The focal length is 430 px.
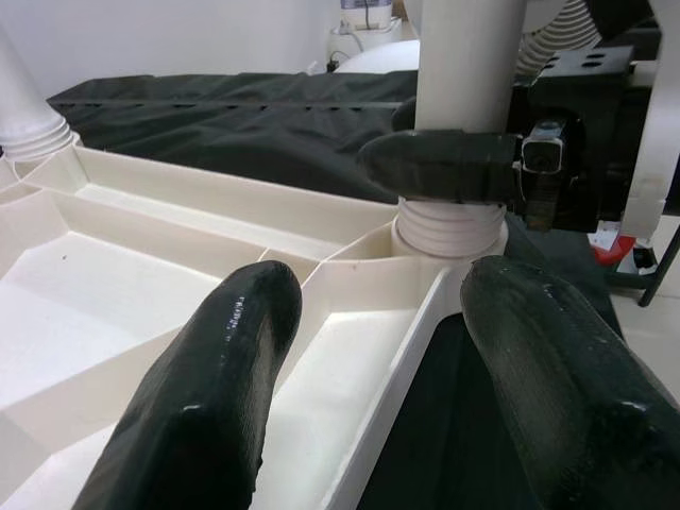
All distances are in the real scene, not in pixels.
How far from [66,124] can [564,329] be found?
38.9 cm

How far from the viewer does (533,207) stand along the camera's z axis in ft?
0.481

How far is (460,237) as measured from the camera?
7.02 inches

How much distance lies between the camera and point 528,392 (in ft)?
0.232

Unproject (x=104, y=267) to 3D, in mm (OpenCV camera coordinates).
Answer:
(-145, 7, 259)

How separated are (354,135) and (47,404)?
29.1 centimetres

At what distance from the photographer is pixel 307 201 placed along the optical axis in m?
0.246

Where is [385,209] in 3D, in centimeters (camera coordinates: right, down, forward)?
(2.1, -2.3, 21.9)

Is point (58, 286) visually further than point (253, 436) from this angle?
Yes

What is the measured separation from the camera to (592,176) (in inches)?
5.35

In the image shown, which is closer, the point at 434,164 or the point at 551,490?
the point at 551,490

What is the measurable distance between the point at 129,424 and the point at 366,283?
0.145 meters

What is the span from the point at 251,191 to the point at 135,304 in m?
0.092

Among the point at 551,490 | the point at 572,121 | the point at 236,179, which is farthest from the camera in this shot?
the point at 236,179

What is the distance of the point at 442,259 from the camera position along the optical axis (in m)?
0.184

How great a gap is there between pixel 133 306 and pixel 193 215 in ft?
0.272

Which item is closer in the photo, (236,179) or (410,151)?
(410,151)

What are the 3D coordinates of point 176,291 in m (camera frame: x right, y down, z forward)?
(-0.090, 0.020, 0.233)

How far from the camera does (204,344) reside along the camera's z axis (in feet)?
0.204

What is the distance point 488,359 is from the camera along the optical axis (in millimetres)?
89

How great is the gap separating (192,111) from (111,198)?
6.29 inches

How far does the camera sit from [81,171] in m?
0.335

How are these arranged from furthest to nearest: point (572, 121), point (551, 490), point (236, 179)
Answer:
1. point (236, 179)
2. point (572, 121)
3. point (551, 490)
